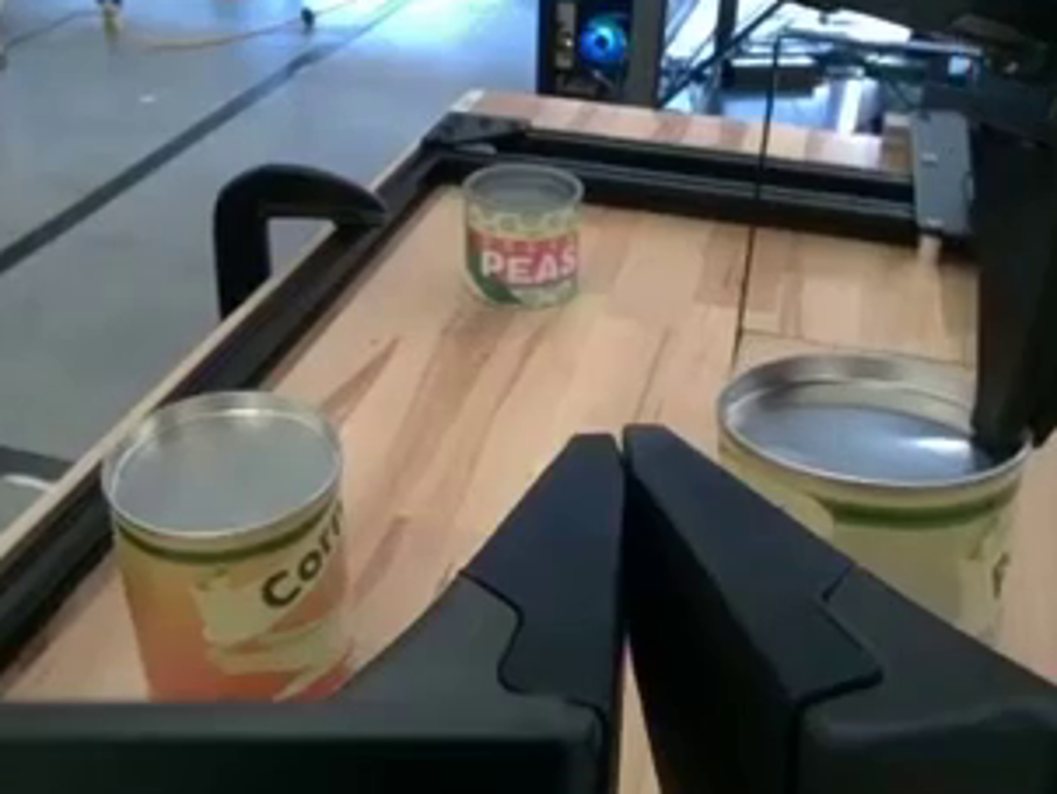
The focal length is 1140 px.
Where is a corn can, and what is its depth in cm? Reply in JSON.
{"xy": [236, 540], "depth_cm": 31.2}
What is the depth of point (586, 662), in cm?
6.3
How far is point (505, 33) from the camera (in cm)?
403.9
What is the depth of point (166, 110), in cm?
328.1
